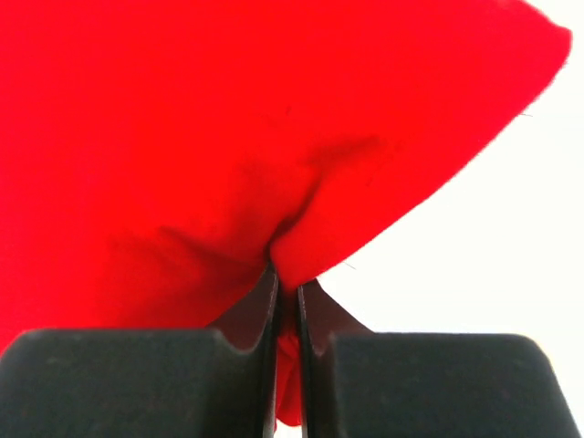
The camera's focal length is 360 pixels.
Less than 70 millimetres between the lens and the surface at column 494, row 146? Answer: nope
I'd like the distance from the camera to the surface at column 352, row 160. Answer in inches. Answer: about 5 inches
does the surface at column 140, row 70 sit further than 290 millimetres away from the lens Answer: nope
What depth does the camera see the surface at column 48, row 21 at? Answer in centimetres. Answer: about 13 centimetres
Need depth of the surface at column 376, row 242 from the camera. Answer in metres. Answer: about 0.16 metres
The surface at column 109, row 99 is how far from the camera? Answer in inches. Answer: about 5 inches
